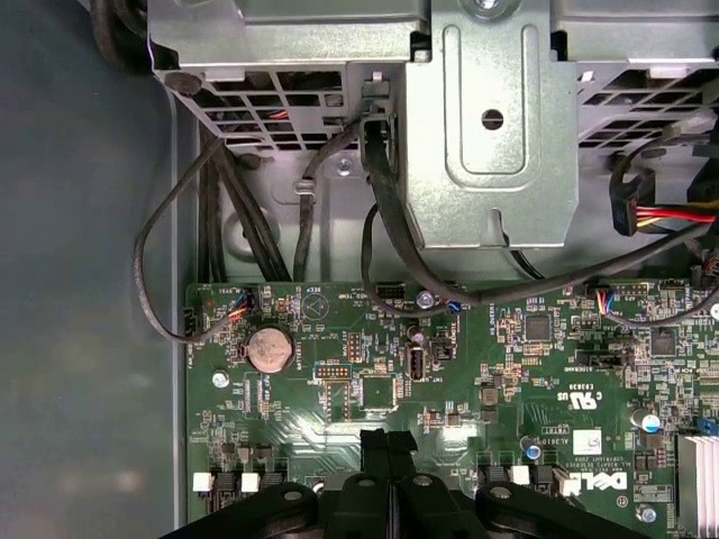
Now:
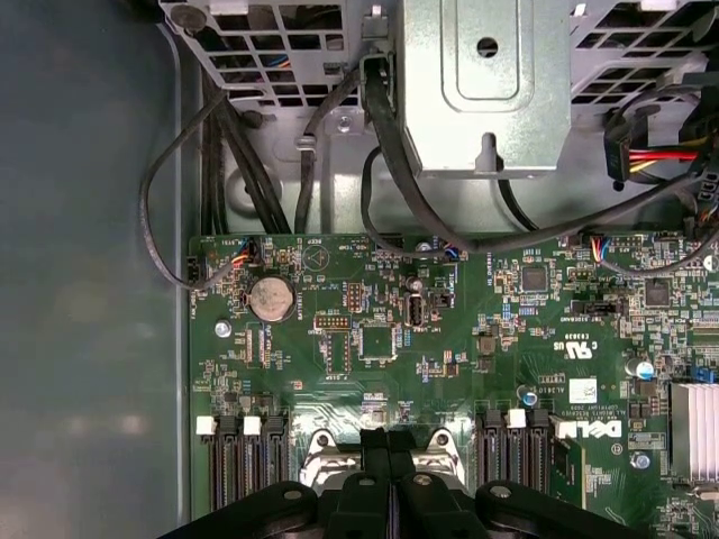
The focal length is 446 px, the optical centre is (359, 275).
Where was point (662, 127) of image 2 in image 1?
[668, 169]
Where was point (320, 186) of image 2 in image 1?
[320, 229]
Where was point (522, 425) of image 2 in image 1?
[526, 481]
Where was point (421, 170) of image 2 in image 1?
[424, 246]
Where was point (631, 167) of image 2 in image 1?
[638, 222]
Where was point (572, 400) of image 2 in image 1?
[576, 451]
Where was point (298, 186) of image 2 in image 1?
[297, 231]
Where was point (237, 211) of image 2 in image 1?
[235, 255]
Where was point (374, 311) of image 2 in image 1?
[375, 361]
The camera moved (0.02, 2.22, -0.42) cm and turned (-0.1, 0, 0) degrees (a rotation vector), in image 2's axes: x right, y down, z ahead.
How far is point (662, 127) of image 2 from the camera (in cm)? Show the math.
Same point in image 1: (668, 169)
Lens distortion: small
With the camera's turn undone = (668, 169) rotated by (0.1, 0, 0) degrees = (668, 168)
Disparity in y = 168 − 127 = 41 px
Pixels from centre = 168 − 275 = -107 px
Depth = (focal length × move down − pixels from centre × move ahead) ÷ disparity = (446 × 2.22 − (-107) × (-0.42)) ÷ 41 = (990.12 − 44.94) ÷ 41 = 945.18 ÷ 41 = 23.1 cm
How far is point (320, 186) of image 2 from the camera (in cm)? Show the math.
Same point in image 1: (320, 229)
Lens distortion: small
With the camera's turn undone = (320, 229) rotated by (0.1, 0, 0) degrees = (320, 228)
Disparity in y = 228 − 186 = 42 px
Pixels from centre = 228 − 275 = -47 px
Depth = (focal length × move down − pixels from centre × move ahead) ÷ disparity = (446 × 2.22 − (-47) × (-0.42)) ÷ 42 = (990.12 − 19.74) ÷ 42 = 970.38 ÷ 42 = 23.1 cm
